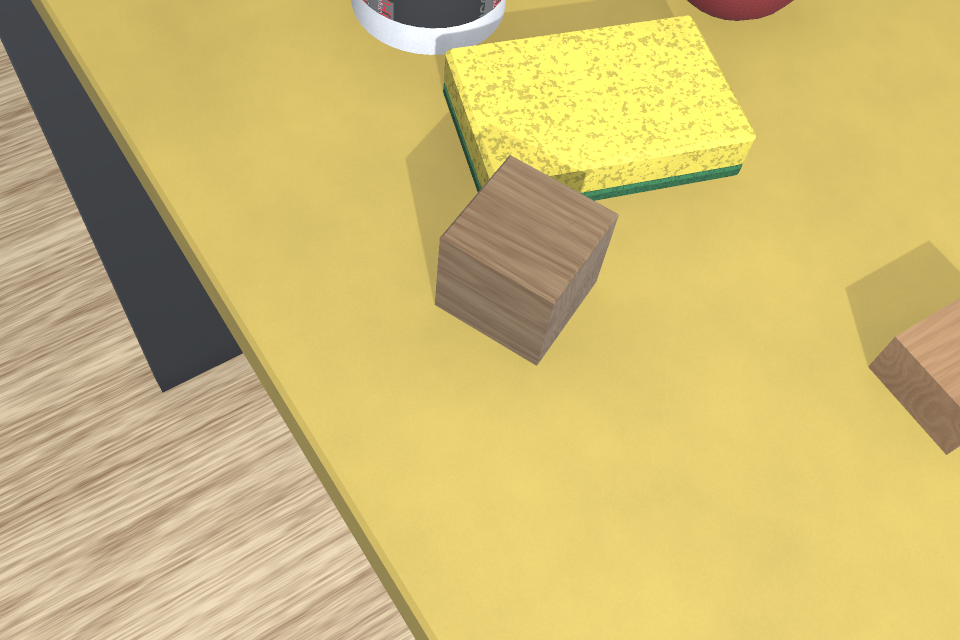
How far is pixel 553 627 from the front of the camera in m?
0.299

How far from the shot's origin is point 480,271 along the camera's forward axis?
318 millimetres

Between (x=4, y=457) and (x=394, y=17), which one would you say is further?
(x=4, y=457)

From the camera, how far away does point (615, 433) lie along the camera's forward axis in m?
0.334

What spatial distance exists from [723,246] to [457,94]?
12.0 cm

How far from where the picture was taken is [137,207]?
2.649 ft

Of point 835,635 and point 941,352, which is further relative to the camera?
point 941,352

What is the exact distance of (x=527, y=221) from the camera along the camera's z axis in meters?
0.322

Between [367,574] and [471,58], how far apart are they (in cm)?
69.5

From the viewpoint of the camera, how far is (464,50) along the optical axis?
1.273 feet

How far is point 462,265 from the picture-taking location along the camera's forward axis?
32.2cm

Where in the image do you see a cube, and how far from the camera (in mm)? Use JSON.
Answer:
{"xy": [522, 258], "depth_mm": 315}

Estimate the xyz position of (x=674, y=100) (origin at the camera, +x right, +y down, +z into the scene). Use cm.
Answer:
(7.7, -8.7, 38.3)

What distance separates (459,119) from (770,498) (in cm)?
18.6

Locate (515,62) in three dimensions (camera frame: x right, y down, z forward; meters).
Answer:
(0.014, -0.103, 0.387)

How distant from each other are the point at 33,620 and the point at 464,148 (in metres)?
0.766

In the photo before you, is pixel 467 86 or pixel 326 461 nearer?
pixel 326 461

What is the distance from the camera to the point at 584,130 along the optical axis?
371mm
